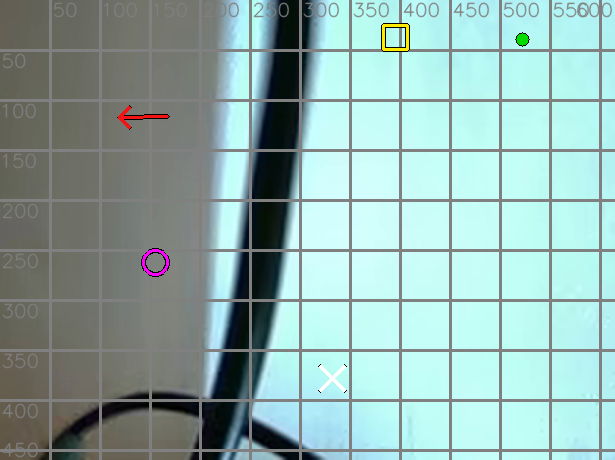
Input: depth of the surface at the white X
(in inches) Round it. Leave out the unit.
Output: 31
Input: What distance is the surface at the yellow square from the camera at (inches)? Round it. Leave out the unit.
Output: 20
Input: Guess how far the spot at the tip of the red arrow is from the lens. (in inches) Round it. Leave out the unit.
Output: 14
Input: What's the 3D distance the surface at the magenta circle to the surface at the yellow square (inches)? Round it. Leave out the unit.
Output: 7
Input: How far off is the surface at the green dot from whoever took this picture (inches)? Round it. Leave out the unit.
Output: 19
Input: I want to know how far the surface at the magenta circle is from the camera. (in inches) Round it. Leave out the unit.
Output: 19
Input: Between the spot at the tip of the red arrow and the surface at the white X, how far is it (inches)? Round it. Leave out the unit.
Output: 19
